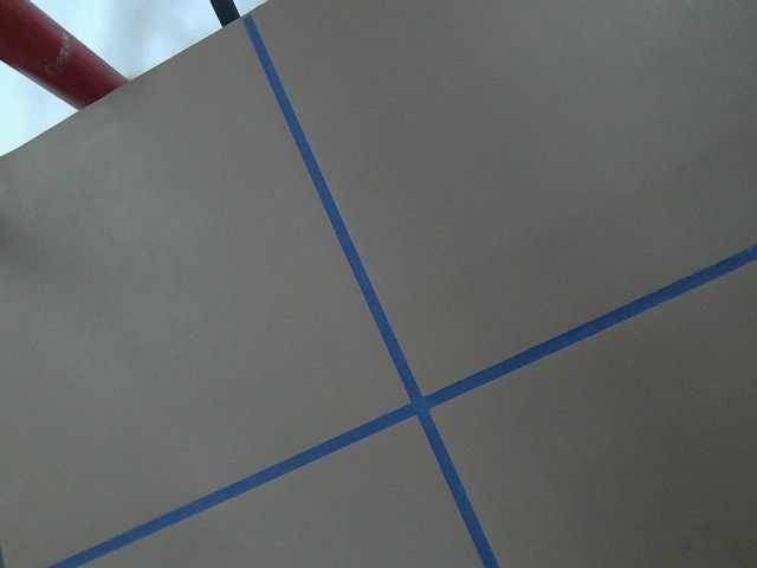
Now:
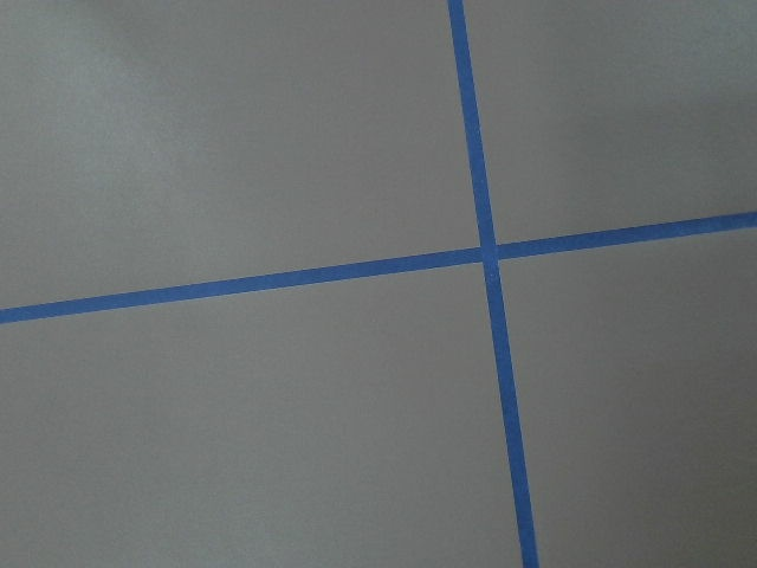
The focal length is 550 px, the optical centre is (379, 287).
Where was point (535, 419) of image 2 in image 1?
[500, 537]
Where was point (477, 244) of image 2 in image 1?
[408, 401]
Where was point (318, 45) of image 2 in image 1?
[242, 280]
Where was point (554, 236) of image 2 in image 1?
[466, 376]
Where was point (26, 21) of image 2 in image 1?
[22, 326]
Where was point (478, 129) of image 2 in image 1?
[381, 308]
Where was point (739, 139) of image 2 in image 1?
[585, 254]
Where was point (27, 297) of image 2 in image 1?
[70, 549]
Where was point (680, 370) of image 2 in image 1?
[605, 459]
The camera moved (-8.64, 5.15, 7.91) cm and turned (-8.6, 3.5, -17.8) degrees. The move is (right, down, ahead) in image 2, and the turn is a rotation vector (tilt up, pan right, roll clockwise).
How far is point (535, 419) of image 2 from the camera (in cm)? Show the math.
Match in image 1: (500, 537)
Lens distortion: small
Without the rotation = (500, 537) rotated by (8.6, -3.5, 17.8) degrees = (395, 461)
Parallax in x = 395 − 535 = -140 px
Pixels from centre = 395 − 379 = 16 px
Depth = (focal length × move right − pixels from centre × move ahead) / parallax = (550 × (-8.64) − 16 × 7.91) / (-140) = (-4752 − 126.56) / (-140) = -4878.56 / (-140) = 34.8 cm
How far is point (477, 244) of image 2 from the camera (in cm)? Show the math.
Match in image 1: (408, 401)
Lens distortion: small
Without the rotation = (408, 401) rotated by (8.6, -3.5, 17.8) degrees = (352, 316)
Parallax in x = 352 − 477 = -125 px
Pixels from centre = 352 − 379 = -27 px
Depth = (focal length × move right − pixels from centre × move ahead) / parallax = (550 × (-8.64) − (-27) × 7.91) / (-125) = (-4752 − (-213.57)) / (-125) = -4538.43 / (-125) = 36.3 cm
